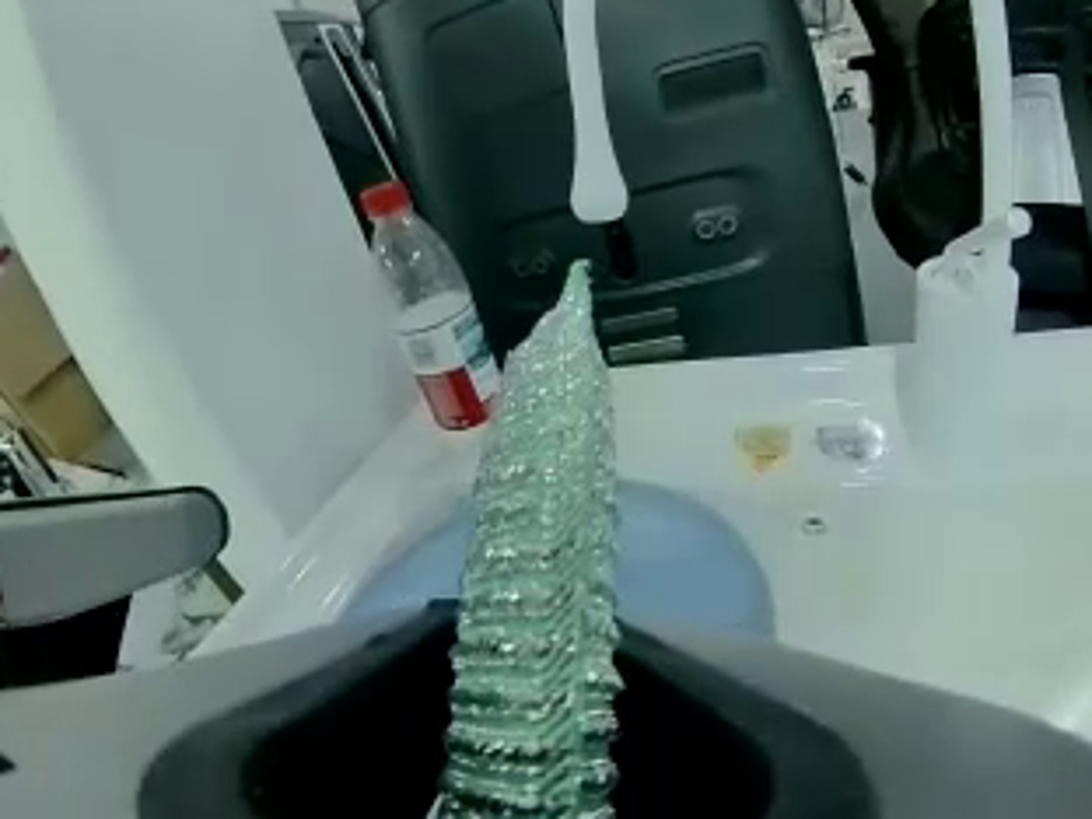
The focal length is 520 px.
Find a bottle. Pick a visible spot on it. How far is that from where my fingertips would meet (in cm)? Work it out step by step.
Where the fingertips would meet: at (480, 595), depth ~ 10.7 cm
Bottle: at (439, 327), depth ~ 37.1 cm
Ahead = object depth - fingertip depth = 37.1 - 10.7 = 26.4 cm
Right of the fingertips ~ -4.5 cm
Down from the fingertips ~ -6.8 cm
Distance = sqrt(ahead**2 + right**2 + down**2) = sqrt(26.4**2 + (-4.5)**2 + (-6.8)**2) = 27.6 cm
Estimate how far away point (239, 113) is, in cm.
40.5
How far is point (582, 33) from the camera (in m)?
0.227
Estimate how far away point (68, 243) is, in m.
0.344
